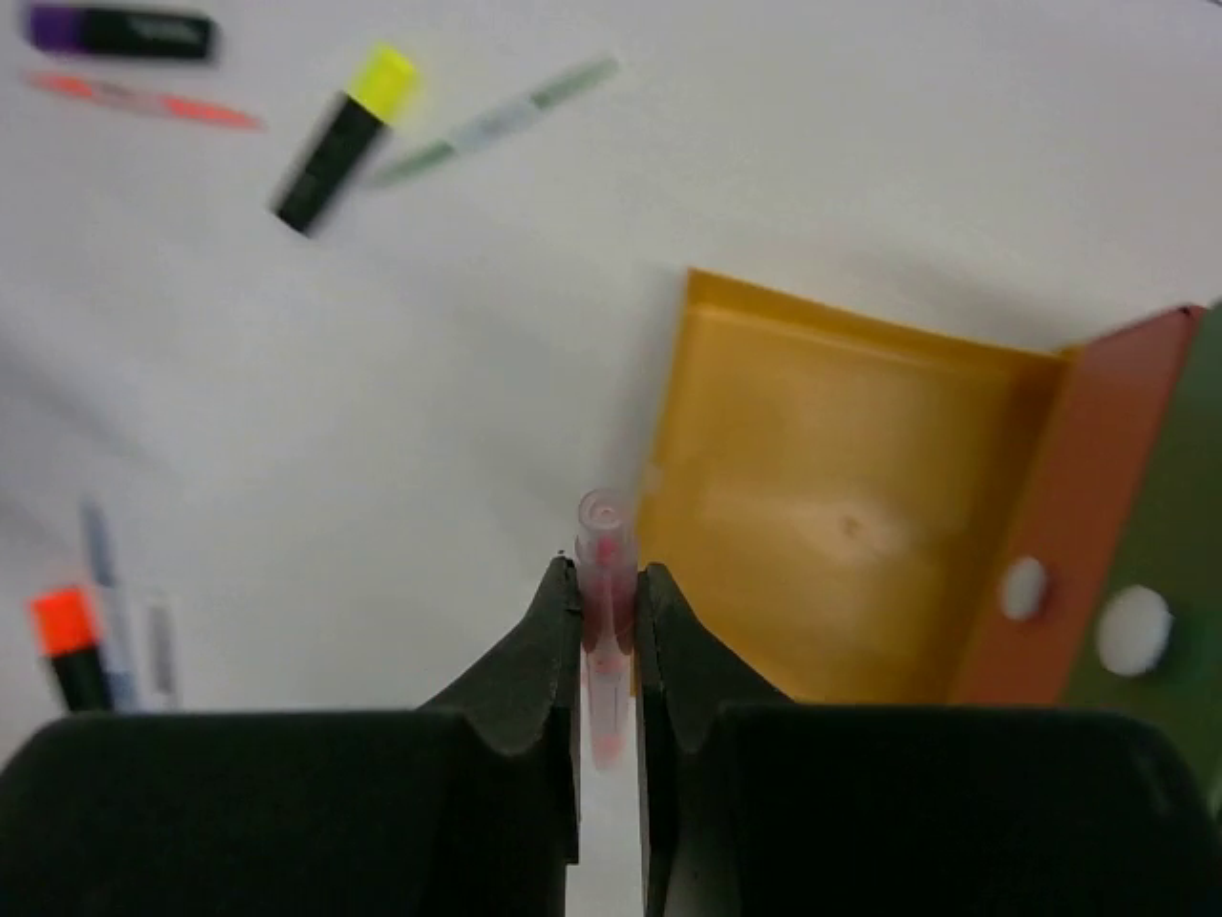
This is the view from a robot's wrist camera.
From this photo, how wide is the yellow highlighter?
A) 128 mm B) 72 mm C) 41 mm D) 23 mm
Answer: D
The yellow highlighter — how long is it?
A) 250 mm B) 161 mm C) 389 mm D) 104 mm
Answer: D
